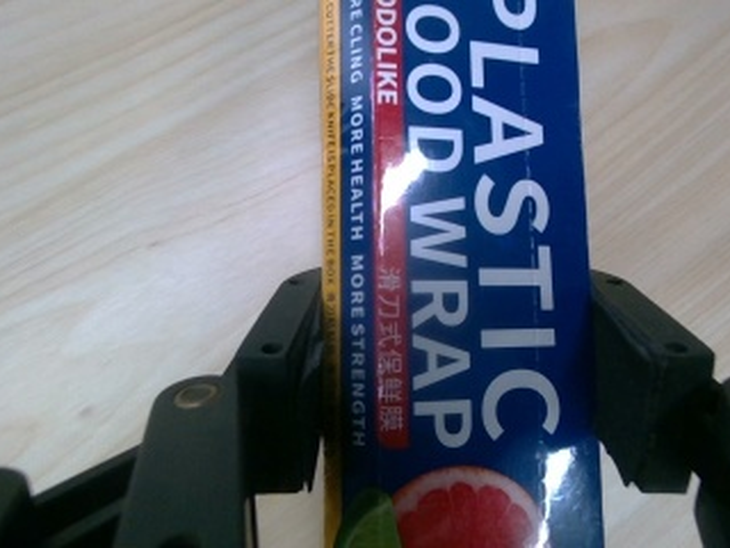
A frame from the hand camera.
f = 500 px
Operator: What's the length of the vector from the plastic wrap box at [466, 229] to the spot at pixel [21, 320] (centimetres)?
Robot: 13 cm
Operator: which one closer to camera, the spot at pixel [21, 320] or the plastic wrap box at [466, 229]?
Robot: the plastic wrap box at [466, 229]
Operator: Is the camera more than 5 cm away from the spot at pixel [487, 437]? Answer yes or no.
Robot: yes
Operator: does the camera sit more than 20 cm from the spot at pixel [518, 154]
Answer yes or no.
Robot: no
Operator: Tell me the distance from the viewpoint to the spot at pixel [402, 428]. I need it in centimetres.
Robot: 7 cm
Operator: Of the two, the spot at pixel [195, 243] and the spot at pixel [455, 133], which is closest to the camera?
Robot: the spot at pixel [455, 133]
